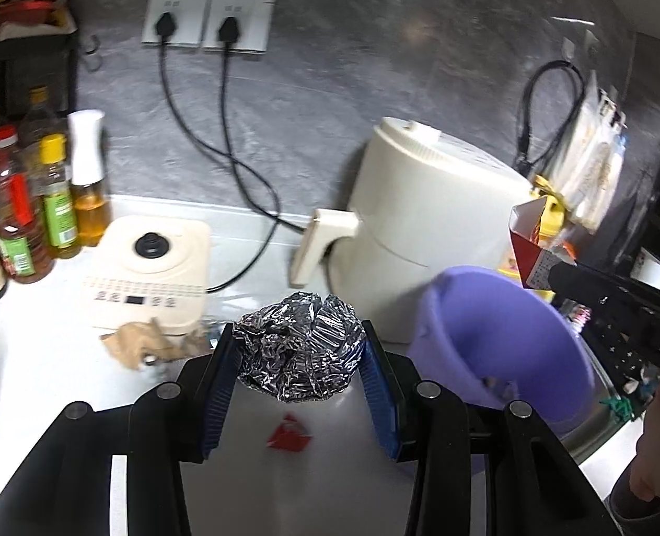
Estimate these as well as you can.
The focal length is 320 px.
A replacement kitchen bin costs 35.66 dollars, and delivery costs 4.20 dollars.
Is the counter @ x=45, y=385 or the spot at x=172, y=29 the nearer one?
counter @ x=45, y=385

From the camera's point of view, which is nearer: the spot at x=552, y=170 or the spot at x=215, y=464?
spot at x=215, y=464

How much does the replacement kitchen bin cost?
The replacement kitchen bin costs 35.66 dollars.

is the spot at x=488, y=143 behind the spot at x=410, y=203 depth-wise
Yes.

From where this photo was taken, how far away is the spot at x=68, y=395, in centimeters? Round it. Digits only.
23

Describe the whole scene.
A two-fingered gripper holds a crumpled ball of foil above a white kitchen counter. Behind it are bottles, a small cream device with a black knob, a large cream appliance with a handle and a purple bin. Black cables hang from outlets on a grey wall, and another dark gripper at the right holds a small red and white piece.

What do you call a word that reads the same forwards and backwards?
A word that reads the same forwards and backwards is called a palindrome.

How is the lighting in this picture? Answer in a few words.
Bright and fairly even

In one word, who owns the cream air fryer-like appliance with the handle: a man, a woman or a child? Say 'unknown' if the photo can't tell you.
Unknown

